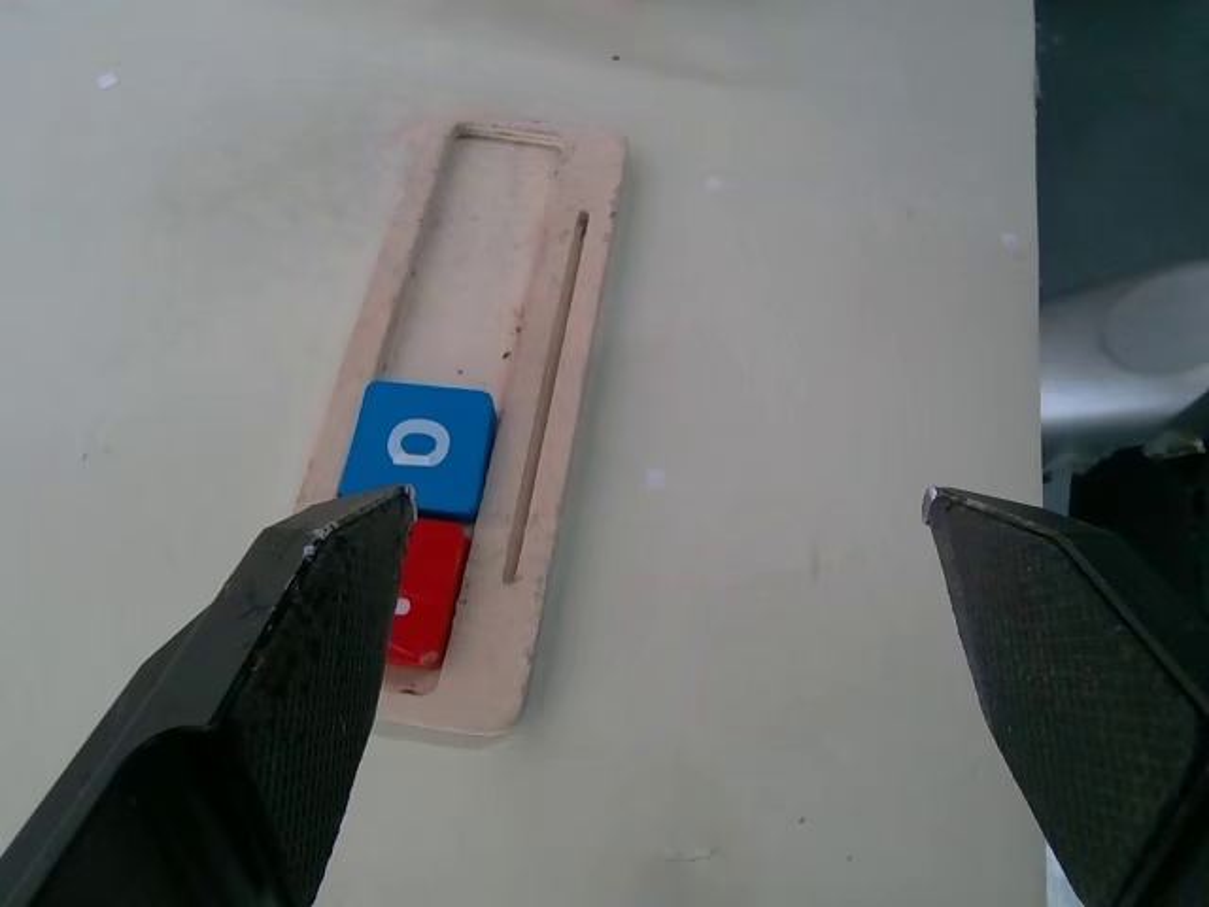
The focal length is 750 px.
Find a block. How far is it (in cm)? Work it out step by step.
Pixel: (425, 435)
Opposite edges: (356, 429), (488, 462)
Apparent span = √((488 − 356)² + (462 − 429)²) = 136 px
True span ≈ 3.2 cm
Depth = focal length × true span / apparent span = 750 × 3.2 / 136 = 17.6 cm
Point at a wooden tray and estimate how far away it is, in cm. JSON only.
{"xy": [488, 274], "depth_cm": 19.9}
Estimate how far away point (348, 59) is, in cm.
23.1
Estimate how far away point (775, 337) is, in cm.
19.7
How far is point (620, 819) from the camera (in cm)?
15.0
